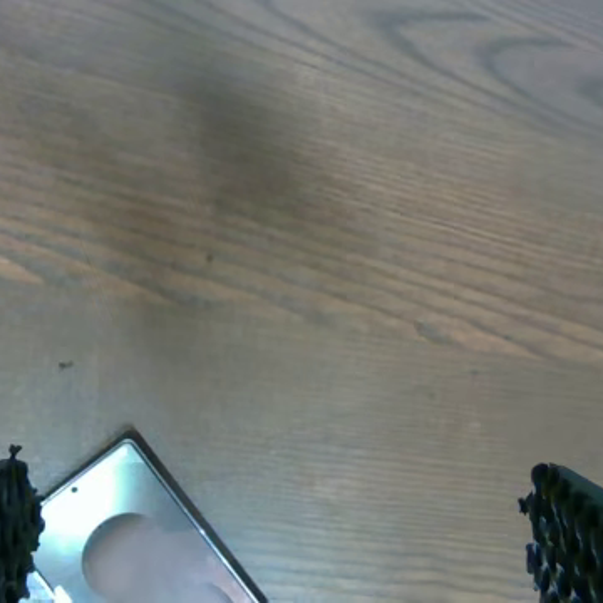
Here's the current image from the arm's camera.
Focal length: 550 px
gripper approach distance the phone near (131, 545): 0.140 meters
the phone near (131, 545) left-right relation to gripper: Left
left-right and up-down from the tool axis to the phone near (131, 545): Left by 0.092 meters / down by 0.182 meters
